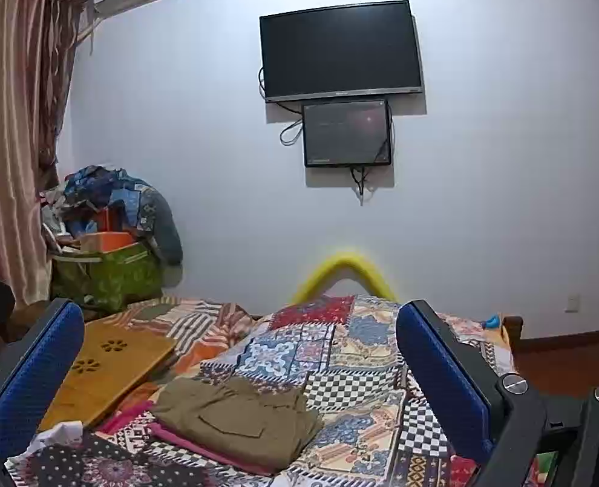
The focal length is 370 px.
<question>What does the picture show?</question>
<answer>A bedroom seen between two blue-padded gripper fingers, with a patchwork-patterned bed, folded clothes, a wooden board, a full green bag and screens on a pale wall.</answer>
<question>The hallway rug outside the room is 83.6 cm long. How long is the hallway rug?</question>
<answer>The hallway rug is 83.6 cm long.</answer>
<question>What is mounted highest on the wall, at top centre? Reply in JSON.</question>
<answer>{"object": "flat black screen"}</answer>
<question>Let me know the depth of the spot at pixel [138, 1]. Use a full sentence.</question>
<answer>From the lens, the spot at pixel [138, 1] is about 1.7 meters away.</answer>
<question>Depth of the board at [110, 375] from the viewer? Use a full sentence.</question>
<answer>Seen from the camera, the board at [110, 375] lies at a depth of 0.8 meters.</answer>
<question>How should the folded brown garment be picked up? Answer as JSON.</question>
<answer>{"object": "folded brown garment", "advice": "Slide under the fold and lift it gently with support from below so it stays folded."}</answer>
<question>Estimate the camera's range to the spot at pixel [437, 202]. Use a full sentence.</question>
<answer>From where the picture was taken, the spot at pixel [437, 202] is about 1.6 meters away.</answer>
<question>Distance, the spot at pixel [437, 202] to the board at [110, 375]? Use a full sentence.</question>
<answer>The board at [110, 375] lies at a distance from the spot at pixel [437, 202] of about 1.5 meters.</answer>
